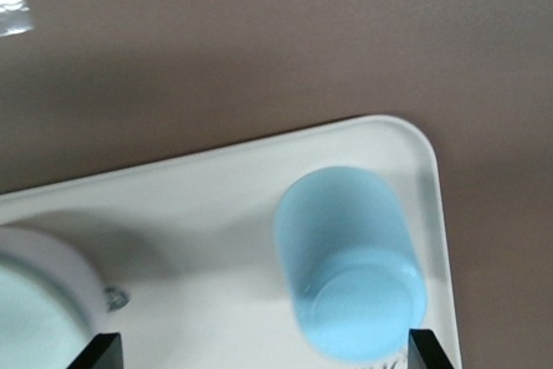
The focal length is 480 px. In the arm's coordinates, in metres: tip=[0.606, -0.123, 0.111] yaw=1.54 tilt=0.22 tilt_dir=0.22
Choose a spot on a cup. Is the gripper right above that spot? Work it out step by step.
Cup: pixel (351, 265)
Spot straight below the gripper: (268, 207)
Error right in the image ~ 0.034 m
Error up in the image ~ 0.008 m (as if seen from straight overhead; perspective puts the point's pixel below the landing spot)
Image right, in the arm's axes = (cos(yaw), sin(yaw)) = (cos(1.54), sin(1.54)) = (0.031, 1.000)
Image up, in the arm's axes = (-sin(yaw), cos(yaw)) = (-1.000, 0.031)
Move = error right * image right + error up * image up = 0.034 * (0.031, 1.000) + 0.008 * (-1.000, 0.031) = (-0.007, 0.034) m
Goal = tip + move = (0.606, -0.123) + (-0.007, 0.034) = (0.599, -0.089) m
Distance to move = sqrt((-0.007)**2 + 0.034**2) = 0.035 m
Lined up (within 0.02 m)? 0.035 >= 0.02, so no
